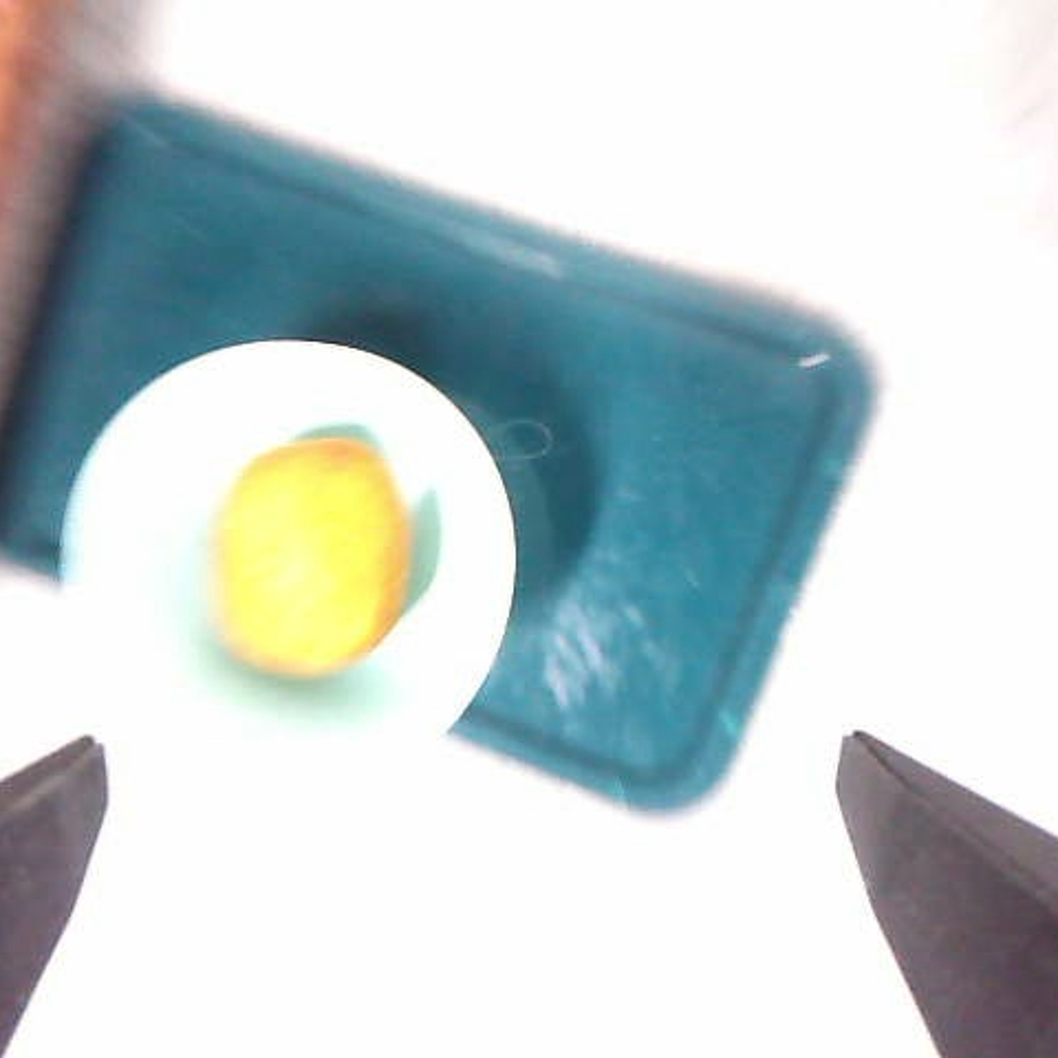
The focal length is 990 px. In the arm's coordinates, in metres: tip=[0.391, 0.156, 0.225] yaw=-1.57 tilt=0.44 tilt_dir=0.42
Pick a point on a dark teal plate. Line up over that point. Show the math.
Dark teal plate: at (666, 417)
Where the gripper would land: (583, 640)
Gap right in the picture: about 0.025 m
Gap up in the picture: about 0.070 m
Picture right, in the arm's axes = (cos(yaw), sin(yaw)) = (cos(-1.57), sin(-1.57)) = (0.001, -1.000)
Picture up, in the arm's axes = (-sin(yaw), cos(yaw)) = (1.000, 0.001)
Move = gap right * picture right + gap up * picture up = 0.025 * (0.001, -1.000) + 0.070 * (1.000, 0.001) = (0.070, -0.025) m
Goal = tip + move = (0.391, 0.156) + (0.070, -0.025) = (0.461, 0.131) m
Distance to move = sqrt(0.070^2 + (-0.025)^2) = 0.074 m
Lined up before moving (within 0.02 m)? 0.074 >= 0.02, so no
